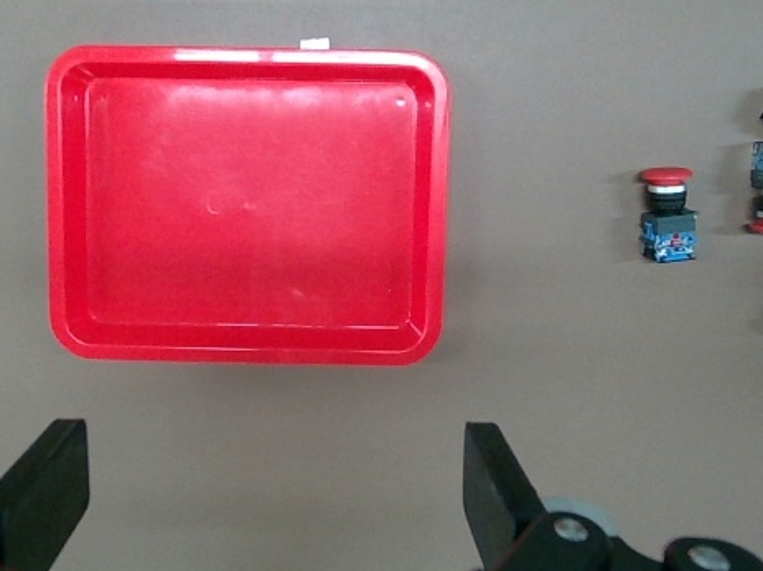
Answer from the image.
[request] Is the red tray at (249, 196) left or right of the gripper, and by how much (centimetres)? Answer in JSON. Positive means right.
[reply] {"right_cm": -5.0}
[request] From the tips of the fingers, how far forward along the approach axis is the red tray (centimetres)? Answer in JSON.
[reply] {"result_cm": 39.4}
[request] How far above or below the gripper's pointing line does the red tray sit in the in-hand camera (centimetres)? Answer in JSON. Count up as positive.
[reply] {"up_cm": 2.6}
